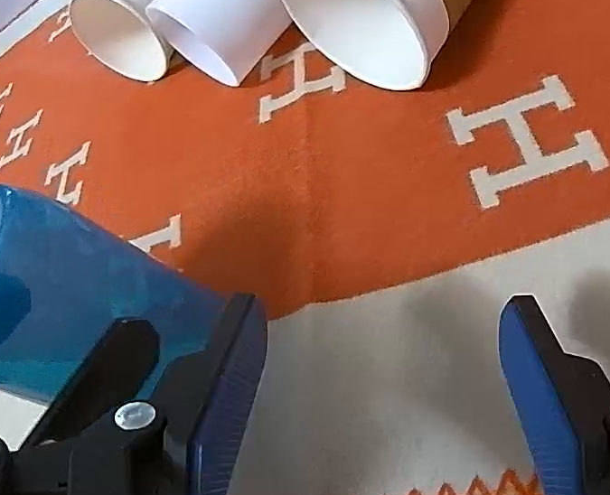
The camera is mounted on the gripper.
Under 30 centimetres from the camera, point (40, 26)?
No
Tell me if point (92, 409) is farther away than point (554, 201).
No
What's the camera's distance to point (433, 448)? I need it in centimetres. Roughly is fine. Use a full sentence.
In camera coordinates, point (433, 448) has a depth of 15 centimetres.
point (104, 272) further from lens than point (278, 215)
No
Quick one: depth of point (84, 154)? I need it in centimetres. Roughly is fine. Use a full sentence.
Point (84, 154) has a depth from the camera of 32 centimetres.
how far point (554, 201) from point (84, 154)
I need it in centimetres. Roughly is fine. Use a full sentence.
Between point (554, 201) and point (84, 154), the distance is 27 centimetres.
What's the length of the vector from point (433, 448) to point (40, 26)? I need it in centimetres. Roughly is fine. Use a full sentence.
A string stretched from point (433, 448) to point (40, 26) would measure 55 centimetres.
